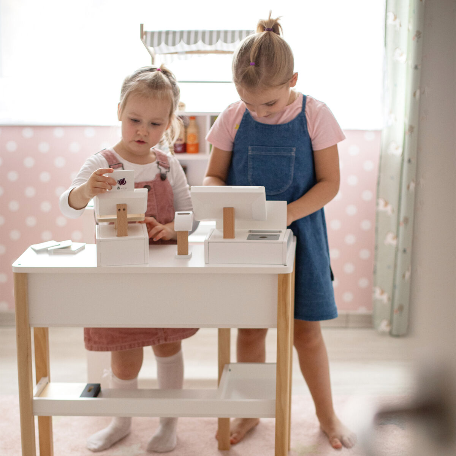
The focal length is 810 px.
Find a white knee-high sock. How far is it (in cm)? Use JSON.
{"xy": [167, 382], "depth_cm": 192.0}
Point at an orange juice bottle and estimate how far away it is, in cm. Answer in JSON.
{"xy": [192, 136], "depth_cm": 253.2}
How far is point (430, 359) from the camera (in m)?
0.859
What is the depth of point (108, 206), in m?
1.555
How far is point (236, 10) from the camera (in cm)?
264.2
